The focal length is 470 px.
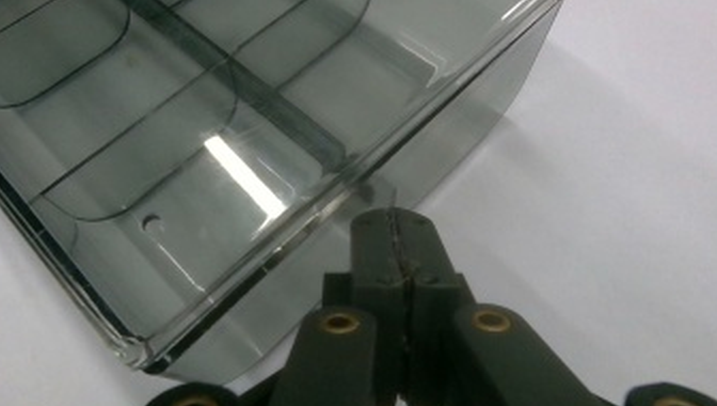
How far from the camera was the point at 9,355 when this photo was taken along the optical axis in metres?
0.182

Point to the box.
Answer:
(212, 95)

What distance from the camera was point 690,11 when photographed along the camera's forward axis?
25.0cm

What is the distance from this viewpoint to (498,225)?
198mm

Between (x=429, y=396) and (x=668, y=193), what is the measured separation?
180mm

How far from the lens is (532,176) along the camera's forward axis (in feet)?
0.684

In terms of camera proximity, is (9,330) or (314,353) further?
(9,330)

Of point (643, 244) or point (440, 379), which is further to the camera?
point (643, 244)

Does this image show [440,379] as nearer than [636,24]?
Yes

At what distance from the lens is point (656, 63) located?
236mm

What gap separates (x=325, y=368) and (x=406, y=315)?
0.022 m

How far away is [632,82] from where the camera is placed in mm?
231

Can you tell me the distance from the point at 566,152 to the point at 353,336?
180 mm

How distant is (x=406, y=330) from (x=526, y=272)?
0.127 metres

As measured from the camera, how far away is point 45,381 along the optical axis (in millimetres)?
177

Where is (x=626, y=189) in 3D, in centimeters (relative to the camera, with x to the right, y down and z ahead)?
(11.7, -0.6, 20.6)

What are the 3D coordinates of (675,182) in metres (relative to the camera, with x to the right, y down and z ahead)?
(0.138, -0.009, 0.207)

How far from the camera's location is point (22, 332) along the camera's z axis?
0.609 feet
